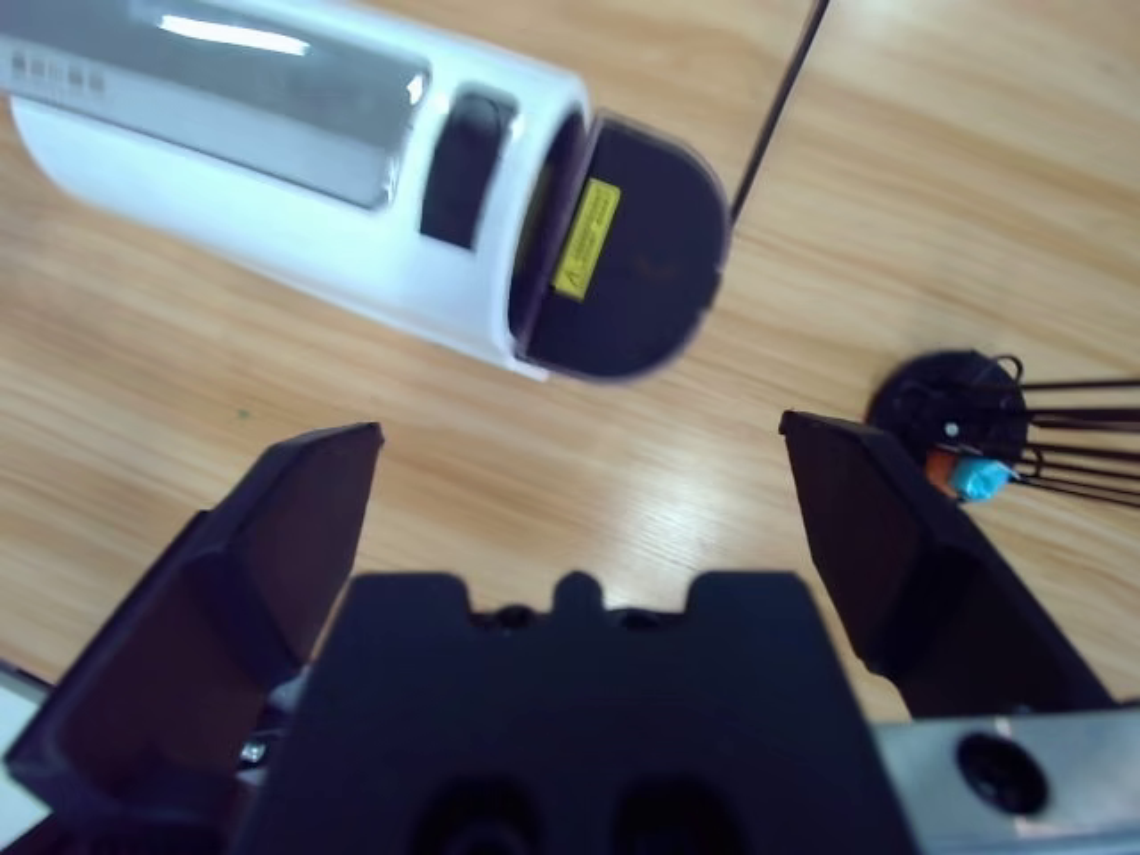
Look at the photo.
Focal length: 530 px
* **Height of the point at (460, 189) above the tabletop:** 22.0 cm
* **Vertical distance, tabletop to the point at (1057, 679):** 33.3 cm
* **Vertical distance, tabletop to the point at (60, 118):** 21.4 cm
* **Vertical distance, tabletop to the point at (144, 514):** 0.0 cm
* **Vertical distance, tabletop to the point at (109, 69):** 21.9 cm
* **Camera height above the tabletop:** 38.9 cm
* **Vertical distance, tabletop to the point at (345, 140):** 21.9 cm
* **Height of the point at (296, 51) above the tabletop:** 21.8 cm
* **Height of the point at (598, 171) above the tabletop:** 16.7 cm
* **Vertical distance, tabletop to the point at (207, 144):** 21.6 cm
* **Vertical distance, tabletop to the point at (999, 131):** 0.0 cm
